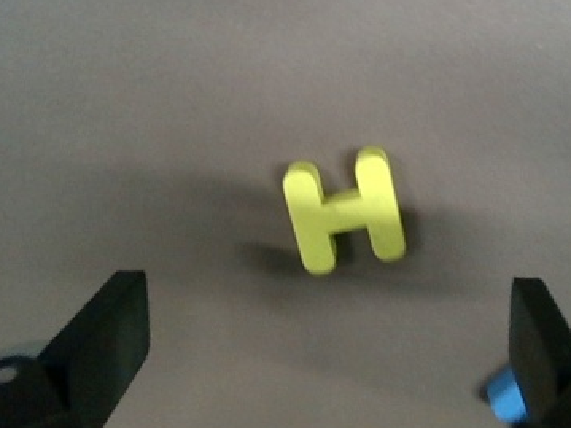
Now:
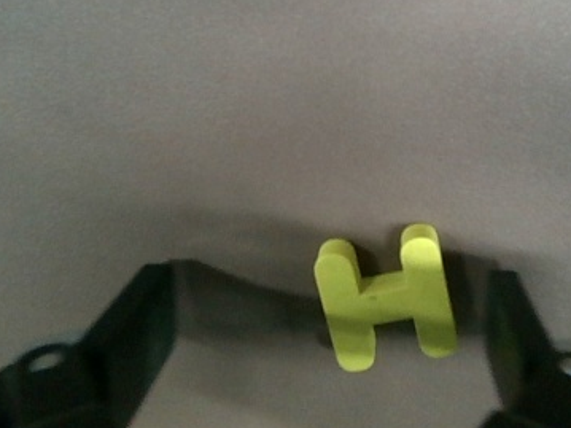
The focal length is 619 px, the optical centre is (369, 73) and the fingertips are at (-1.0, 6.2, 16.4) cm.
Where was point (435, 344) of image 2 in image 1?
[386, 248]
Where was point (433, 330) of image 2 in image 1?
[384, 236]
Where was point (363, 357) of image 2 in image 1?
[325, 259]
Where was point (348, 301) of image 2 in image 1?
[311, 211]
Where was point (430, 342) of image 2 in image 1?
[382, 247]
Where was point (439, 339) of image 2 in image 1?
[390, 244]
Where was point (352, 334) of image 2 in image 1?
[315, 240]
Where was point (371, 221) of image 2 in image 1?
[331, 145]
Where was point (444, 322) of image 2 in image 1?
[393, 229]
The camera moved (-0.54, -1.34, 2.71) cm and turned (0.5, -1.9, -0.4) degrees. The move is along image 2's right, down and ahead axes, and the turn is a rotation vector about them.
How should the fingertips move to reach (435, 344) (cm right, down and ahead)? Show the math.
In image 1: (386, 248)
Lens distortion: small
Without the rotation = (386, 248) rotated by (-0.5, 1.9, 0.4) degrees = (405, 254)
Disparity in y = 254 - 344 = -90 px
Pixels from centre = 254 - 73 = 181 px
Depth = (focal length × move down - pixels from centre × move ahead) / disparity = (619 × (-1.34) - 181 × 2.71) / (-90) = (-829.46 - 490.51) / (-90) = -1319.97 / (-90) = 14.7 cm
Right of the camera = (x - centre x) × depth / focal length = (435 - 369) × 14.7 / 619 = 1.6 cm
Down from the camera = (y - centre y) × depth / focal length = (344 - 73) × 14.7 / 619 = 6.4 cm
Offset = (right, down, depth) - fingertips = (1.6, 6.4, 14.7) - (-1.0, 6.2, 16.4) = (2.6, 0.2, -1.7) cm
Between the fingers? maybe
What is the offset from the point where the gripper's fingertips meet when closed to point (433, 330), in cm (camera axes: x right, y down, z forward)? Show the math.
In image 1: (384, 236)
Lens distortion: small
Without the rotation = (384, 236) rotated by (-0.5, 1.9, 0.4) degrees = (403, 242)
Disparity in y = 242 - 330 = -88 px
Pixels from centre = 242 - 73 = 169 px
Depth = (focal length × move down - pixels from centre × move ahead) / disparity = (619 × (-1.34) - 169 × 2.71) / (-88) = (-829.46 - 457.99) / (-88) = -1287.45 / (-88) = 14.6 cm
Right of the camera = (x - centre x) × depth / focal length = (433 - 369) × 14.6 / 619 = 1.5 cm
Down from the camera = (y - centre y) × depth / focal length = (330 - 73) × 14.6 / 619 = 6.1 cm
Offset = (right, down, depth) - fingertips = (1.5, 6.1, 14.6) - (-1.0, 6.2, 16.4) = (2.5, -0.1, -1.8) cm
Between the fingers? maybe
